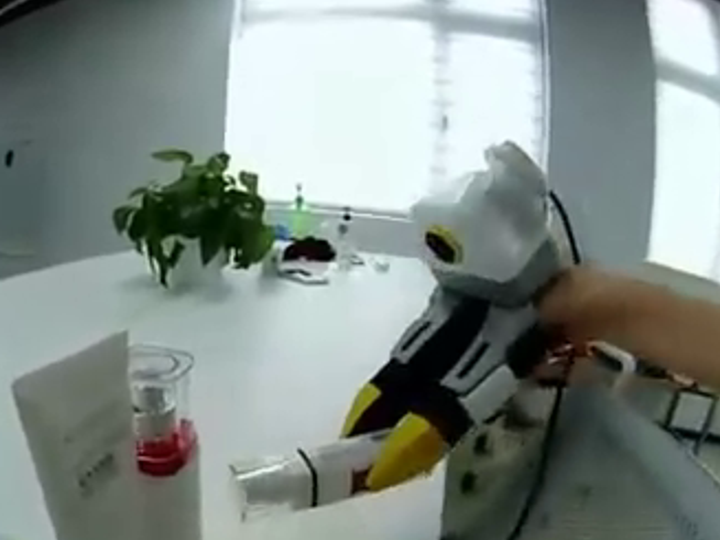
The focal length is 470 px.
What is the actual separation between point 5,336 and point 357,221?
6.611 feet

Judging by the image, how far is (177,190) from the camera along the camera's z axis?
999mm

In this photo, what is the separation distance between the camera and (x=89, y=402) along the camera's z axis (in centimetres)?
13.8

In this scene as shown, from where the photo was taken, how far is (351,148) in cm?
248.1

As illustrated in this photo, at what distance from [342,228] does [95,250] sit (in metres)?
1.781

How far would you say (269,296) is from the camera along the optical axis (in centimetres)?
105.5

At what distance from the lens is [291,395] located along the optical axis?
1.801 feet

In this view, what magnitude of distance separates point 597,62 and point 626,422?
2604 mm

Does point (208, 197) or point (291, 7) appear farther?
point (291, 7)

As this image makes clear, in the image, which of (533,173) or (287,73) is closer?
(533,173)

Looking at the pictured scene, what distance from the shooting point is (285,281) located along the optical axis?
124.8cm

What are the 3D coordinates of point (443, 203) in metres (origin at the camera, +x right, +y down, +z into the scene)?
(0.046, -0.037, 0.252)

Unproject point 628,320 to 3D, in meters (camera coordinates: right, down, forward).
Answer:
(0.174, 0.023, 0.263)

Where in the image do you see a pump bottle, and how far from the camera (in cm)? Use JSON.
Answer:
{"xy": [166, 497], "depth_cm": 18.0}

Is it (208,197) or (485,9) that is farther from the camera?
(485,9)

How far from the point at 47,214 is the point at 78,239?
336mm

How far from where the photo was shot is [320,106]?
8.092 feet

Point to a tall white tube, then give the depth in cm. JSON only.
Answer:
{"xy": [97, 505], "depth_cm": 13.6}

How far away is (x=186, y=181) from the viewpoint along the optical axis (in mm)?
1026
